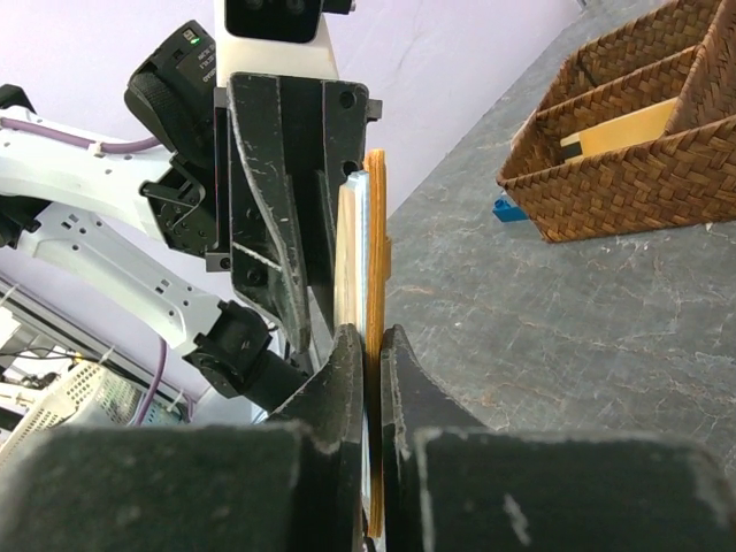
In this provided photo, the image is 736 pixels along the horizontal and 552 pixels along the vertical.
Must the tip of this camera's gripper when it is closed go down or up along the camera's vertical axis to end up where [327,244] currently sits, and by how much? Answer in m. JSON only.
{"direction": "up", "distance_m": 0.031}

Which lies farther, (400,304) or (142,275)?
(400,304)

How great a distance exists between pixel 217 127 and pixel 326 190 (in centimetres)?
6.3

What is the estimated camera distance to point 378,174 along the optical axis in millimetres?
124

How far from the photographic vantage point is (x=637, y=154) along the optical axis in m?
0.32

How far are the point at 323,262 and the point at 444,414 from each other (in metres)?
0.14

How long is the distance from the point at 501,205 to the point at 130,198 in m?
0.35

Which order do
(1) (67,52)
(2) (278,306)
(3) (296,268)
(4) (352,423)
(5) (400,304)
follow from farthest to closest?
(1) (67,52)
(5) (400,304)
(2) (278,306)
(3) (296,268)
(4) (352,423)

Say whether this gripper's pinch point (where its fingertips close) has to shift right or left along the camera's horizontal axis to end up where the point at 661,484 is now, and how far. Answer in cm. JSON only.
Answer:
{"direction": "right", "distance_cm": 1.6}

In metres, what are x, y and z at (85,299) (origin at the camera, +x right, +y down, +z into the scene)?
(-0.462, 0.039, 0.822)

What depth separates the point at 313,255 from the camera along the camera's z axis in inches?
8.71

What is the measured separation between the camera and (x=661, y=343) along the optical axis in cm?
30.0

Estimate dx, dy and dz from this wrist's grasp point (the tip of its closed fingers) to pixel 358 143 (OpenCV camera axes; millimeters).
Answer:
(-6, -77, 73)

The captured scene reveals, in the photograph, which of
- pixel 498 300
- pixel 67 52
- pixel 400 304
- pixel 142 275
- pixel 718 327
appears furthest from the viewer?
pixel 67 52

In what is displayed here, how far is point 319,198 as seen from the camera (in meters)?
0.22

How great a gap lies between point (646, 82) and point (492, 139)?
33.9 cm

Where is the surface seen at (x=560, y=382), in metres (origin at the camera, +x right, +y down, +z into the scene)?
(0.133, 0.073, 0.339)

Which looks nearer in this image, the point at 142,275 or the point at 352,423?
the point at 352,423

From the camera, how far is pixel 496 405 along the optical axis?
0.37 m

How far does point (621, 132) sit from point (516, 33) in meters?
0.53

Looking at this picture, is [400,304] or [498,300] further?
[400,304]

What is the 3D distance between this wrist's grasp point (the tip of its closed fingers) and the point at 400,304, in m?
0.44

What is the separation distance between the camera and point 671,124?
30.2cm

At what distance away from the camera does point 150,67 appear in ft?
0.91

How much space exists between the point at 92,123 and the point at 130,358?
1.273 ft

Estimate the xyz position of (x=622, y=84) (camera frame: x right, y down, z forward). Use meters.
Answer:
(0.200, -0.151, 0.383)

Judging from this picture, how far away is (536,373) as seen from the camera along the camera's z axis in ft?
1.18
